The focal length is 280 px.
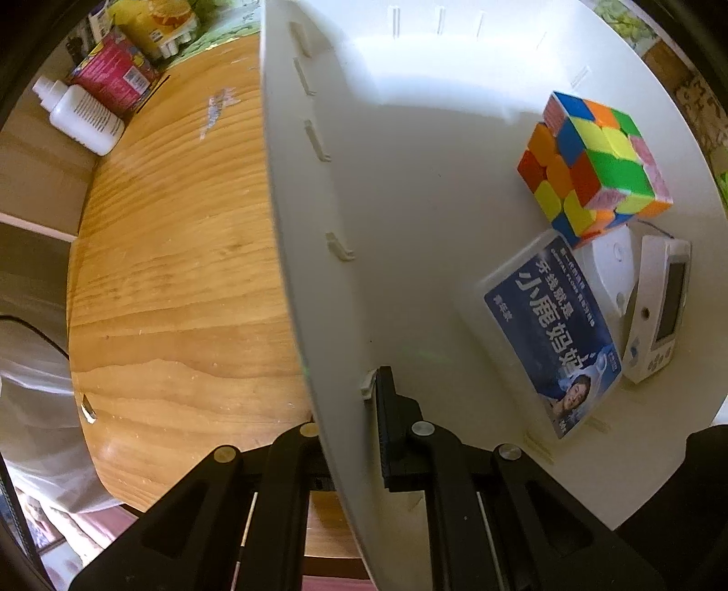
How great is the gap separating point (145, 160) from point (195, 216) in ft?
0.438

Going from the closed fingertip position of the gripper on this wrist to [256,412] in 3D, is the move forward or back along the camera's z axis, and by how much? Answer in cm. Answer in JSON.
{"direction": "forward", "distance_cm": 5.8}

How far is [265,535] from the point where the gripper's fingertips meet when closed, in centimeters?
9.2

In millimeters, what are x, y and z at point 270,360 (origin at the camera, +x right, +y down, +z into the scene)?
(-68, 41, 191)

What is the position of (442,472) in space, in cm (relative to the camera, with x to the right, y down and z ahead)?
(2.1, 4.5, 6.4)

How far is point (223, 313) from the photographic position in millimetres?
195

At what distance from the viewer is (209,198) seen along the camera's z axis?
0.664 ft

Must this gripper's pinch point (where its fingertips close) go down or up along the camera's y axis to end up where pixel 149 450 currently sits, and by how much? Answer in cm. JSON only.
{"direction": "down", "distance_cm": 11.2}

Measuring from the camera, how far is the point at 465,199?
17.9 centimetres

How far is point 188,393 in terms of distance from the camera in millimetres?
191

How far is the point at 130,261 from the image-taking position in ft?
0.663

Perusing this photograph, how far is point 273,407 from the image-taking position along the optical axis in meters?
0.189

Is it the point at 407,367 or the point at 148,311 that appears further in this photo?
the point at 148,311

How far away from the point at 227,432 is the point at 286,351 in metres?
0.088

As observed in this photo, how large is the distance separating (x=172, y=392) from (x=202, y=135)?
24.8 cm

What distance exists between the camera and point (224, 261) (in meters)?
0.198

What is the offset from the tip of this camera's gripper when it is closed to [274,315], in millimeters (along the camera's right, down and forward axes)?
(-65, -26, 63)

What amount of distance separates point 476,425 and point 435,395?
0.117ft

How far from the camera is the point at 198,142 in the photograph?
208 mm

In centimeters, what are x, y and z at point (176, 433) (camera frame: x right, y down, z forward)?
(-17.0, 11.6, 18.9)

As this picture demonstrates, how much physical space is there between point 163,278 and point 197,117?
18.1 centimetres

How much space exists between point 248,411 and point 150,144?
0.313 metres

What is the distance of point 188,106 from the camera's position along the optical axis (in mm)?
215

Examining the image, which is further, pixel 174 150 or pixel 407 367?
pixel 174 150
